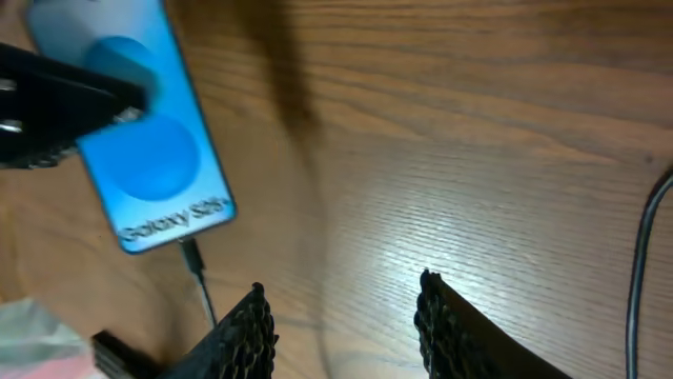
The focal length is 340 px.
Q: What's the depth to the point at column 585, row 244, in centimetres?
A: 19.7cm.
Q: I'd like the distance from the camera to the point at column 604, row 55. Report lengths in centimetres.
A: 17.6cm.
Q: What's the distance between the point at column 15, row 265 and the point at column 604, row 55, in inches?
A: 41.9in.
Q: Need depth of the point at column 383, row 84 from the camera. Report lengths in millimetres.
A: 241mm.
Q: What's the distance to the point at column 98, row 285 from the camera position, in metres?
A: 0.558m.
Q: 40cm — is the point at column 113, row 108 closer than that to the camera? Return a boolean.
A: True
